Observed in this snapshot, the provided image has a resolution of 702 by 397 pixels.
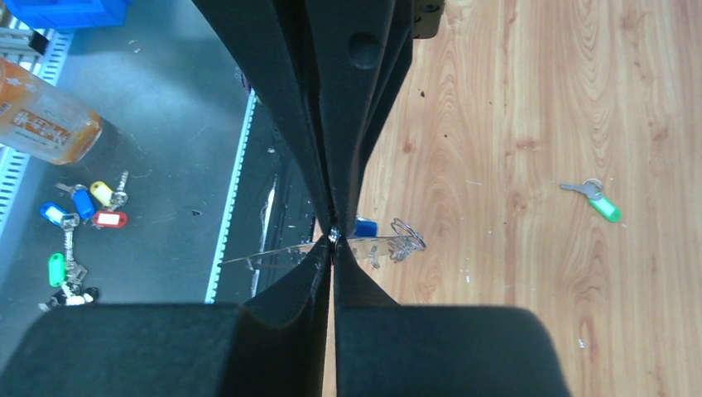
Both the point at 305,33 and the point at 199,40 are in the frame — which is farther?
the point at 199,40

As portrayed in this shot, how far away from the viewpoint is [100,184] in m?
0.530

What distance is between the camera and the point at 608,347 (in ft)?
1.419

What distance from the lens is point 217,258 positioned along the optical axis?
1.622ft

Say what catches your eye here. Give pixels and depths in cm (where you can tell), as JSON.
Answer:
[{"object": "keyring", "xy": [364, 228]}, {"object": "orange bottle", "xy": [41, 112], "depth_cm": 45.4}, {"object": "green key", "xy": [598, 200], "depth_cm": 47.1}]

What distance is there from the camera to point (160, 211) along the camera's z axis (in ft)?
1.697

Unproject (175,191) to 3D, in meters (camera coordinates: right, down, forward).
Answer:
(-0.254, -0.007, 0.522)

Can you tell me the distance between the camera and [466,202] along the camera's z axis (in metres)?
0.490

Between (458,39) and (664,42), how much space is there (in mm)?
300

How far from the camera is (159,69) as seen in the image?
57.8 cm

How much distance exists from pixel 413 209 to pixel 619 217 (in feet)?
0.890

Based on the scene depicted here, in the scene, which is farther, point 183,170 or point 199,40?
point 199,40

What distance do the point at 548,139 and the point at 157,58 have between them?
2.041 feet

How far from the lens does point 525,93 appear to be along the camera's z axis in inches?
20.57

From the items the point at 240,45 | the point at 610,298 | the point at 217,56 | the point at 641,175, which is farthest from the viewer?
the point at 217,56

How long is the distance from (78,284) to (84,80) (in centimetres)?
33.3

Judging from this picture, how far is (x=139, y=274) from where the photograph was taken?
1.632 feet

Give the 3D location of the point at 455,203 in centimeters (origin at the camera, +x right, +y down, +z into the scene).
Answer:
(14.9, 0.9, 49.1)
